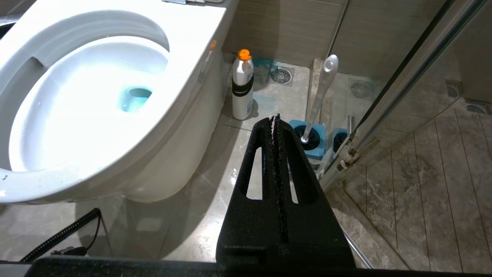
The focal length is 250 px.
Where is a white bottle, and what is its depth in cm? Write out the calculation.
Position in the image: (243, 68)
Endpoints: (232, 84), (252, 84)
Size in pixels = 252 - 232 = 20 px
Physical size ≈ 6.0 cm
Depth = focal length · physical size / size in pixels = 250 · 6.0 / 20 = 75.0 cm
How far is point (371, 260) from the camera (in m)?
0.60
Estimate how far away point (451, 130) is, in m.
0.86
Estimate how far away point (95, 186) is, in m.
0.36
